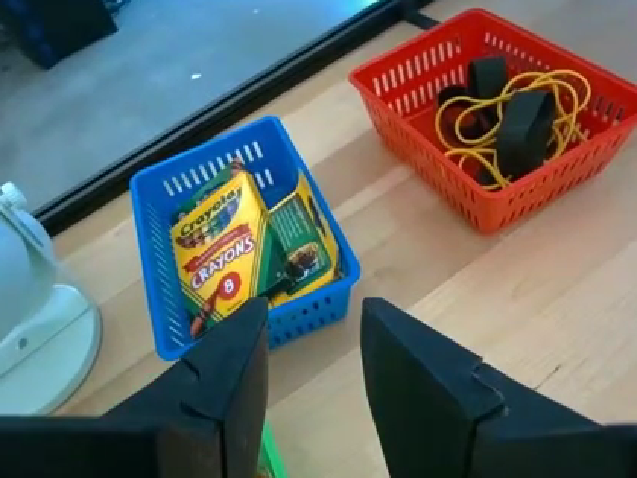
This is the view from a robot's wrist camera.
The spot at pixel (307, 0) sits 2215 millimetres from the camera.
Relative to the camera, the red basket near (423, 116) sits at a depth of 393 millimetres.
The depth of the blue basket near (174, 201) is 353 millimetres.
Relative to the camera, the crayon box near (218, 245) is deeper than the spot at pixel (377, 340) by 219 millimetres.
Measured point to point, the crayon box near (218, 245) and the red basket near (423, 116) are 194 millimetres apart.
The spot at pixel (406, 402) sits 81 millimetres from the camera.
The distance separating the blue basket near (174, 201) and the spot at pixel (184, 79) is roughly 1871 millimetres.
